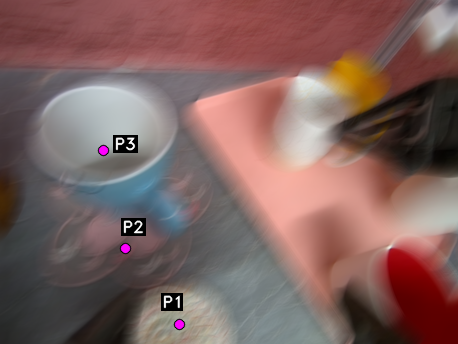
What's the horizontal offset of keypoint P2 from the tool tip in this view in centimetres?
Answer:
10.9 centimeters to the left
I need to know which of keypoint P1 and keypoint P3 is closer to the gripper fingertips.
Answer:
keypoint P1
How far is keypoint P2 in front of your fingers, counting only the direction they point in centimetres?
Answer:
9.2 centimeters
